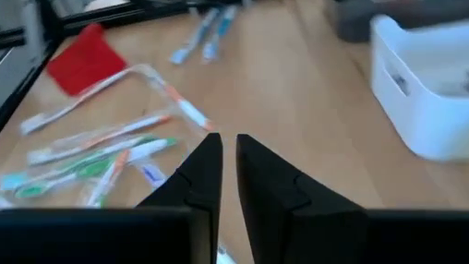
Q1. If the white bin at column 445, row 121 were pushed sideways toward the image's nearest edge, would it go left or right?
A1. right

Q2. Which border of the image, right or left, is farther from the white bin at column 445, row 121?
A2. left

